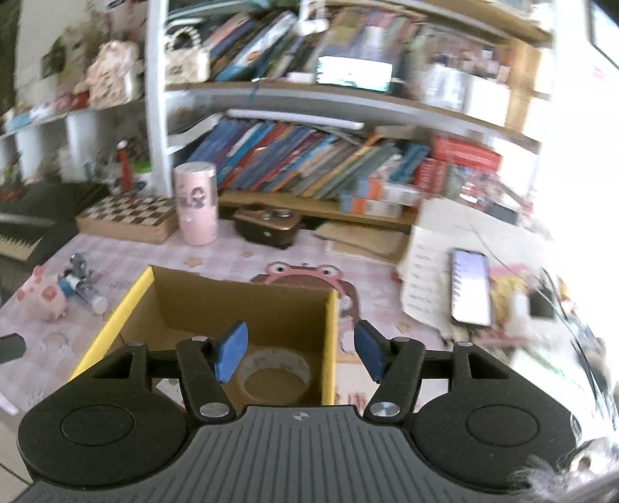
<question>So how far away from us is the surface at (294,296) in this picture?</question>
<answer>That's 330 mm.</answer>
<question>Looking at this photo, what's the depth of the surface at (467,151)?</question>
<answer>The surface at (467,151) sits about 613 mm away.</answer>
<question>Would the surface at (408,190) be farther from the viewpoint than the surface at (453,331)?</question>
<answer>Yes</answer>
